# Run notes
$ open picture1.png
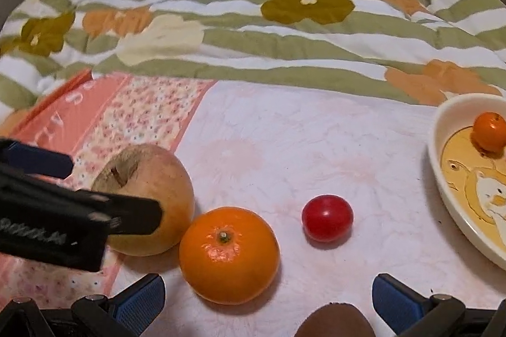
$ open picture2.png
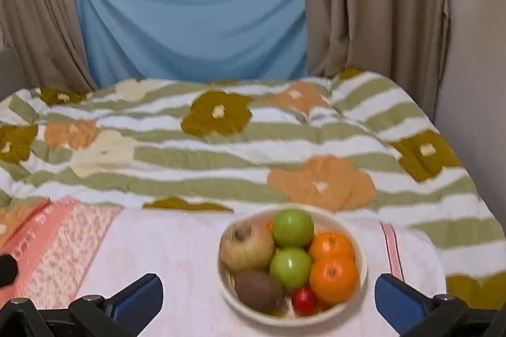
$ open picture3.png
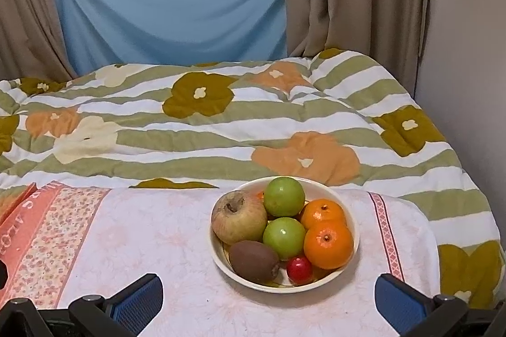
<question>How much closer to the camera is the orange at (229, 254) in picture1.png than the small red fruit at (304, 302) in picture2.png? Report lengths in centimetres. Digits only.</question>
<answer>20.8</answer>
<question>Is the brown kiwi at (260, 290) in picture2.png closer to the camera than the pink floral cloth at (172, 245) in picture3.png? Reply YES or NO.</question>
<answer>YES.</answer>
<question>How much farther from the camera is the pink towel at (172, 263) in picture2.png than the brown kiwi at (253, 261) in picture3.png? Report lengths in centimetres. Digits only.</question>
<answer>8.8</answer>
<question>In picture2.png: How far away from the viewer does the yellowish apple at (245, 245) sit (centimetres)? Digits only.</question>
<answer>41.6</answer>
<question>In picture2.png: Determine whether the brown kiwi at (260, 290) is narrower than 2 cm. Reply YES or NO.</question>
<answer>NO.</answer>
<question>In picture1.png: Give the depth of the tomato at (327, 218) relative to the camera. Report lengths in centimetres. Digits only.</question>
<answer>21.4</answer>
